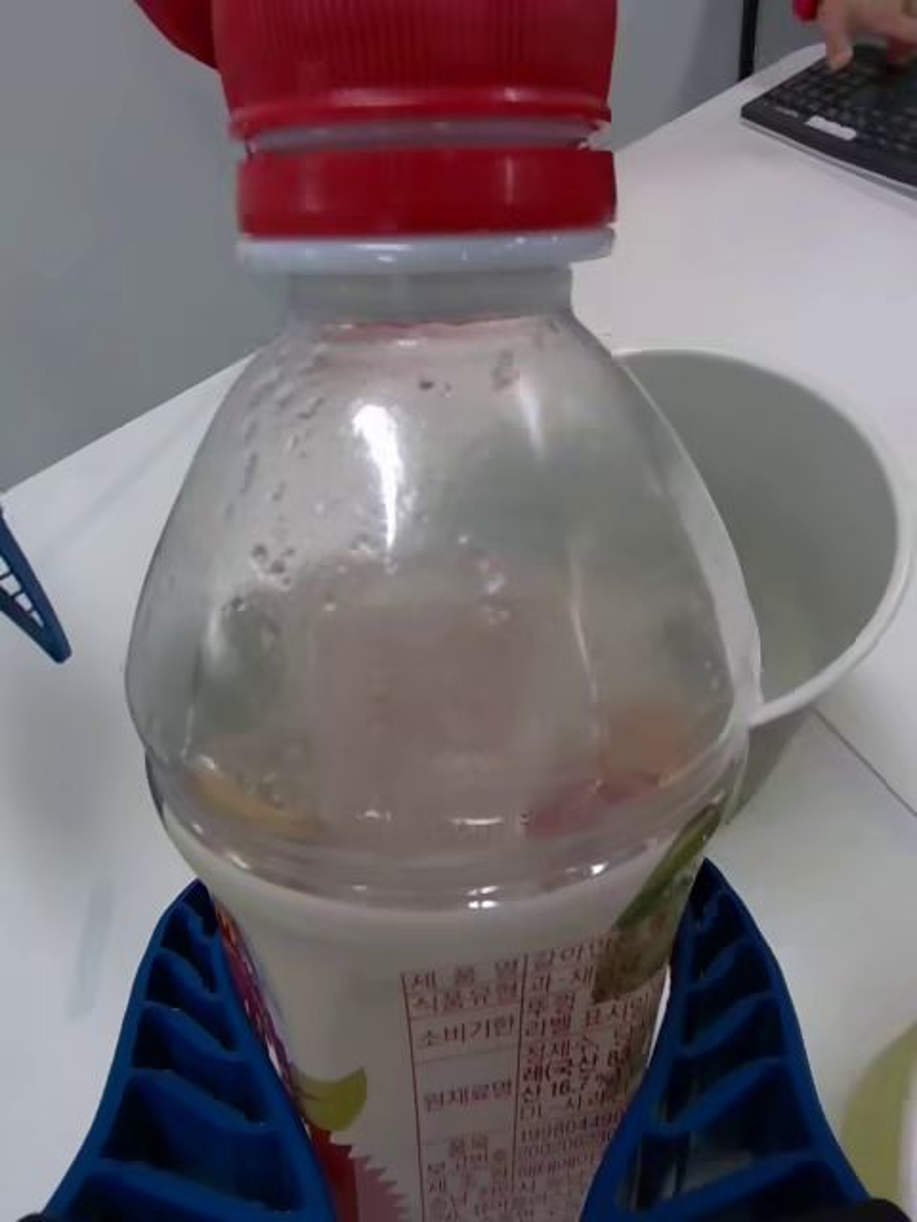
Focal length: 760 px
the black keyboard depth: 30.9 inches
